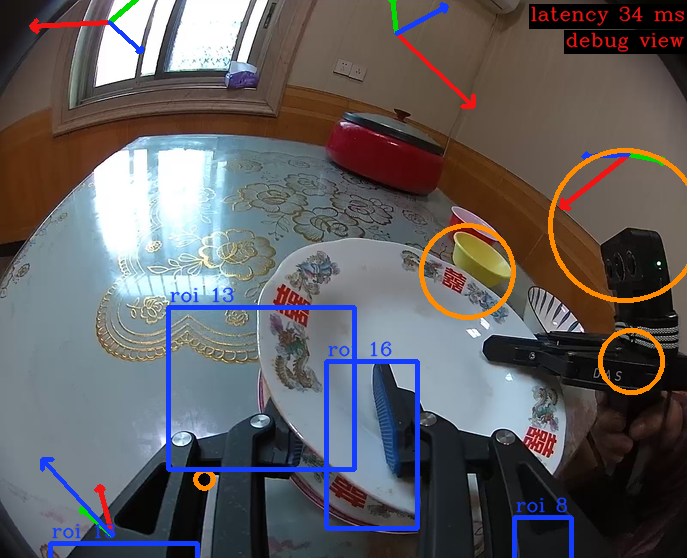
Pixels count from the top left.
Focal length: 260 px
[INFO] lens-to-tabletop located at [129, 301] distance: 7 inches
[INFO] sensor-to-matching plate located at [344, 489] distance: 4 inches
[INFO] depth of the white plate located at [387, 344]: 6 inches
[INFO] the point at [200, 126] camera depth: 39 inches
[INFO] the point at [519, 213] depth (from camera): 44 inches
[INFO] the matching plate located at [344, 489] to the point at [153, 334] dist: 7 inches
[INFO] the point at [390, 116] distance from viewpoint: 50 inches
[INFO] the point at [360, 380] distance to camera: 5 inches
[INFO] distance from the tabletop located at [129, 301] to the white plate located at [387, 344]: 9 inches
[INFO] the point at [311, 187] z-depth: 18 inches
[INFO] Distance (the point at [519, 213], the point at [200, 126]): 68 inches
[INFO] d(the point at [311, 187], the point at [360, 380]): 17 inches
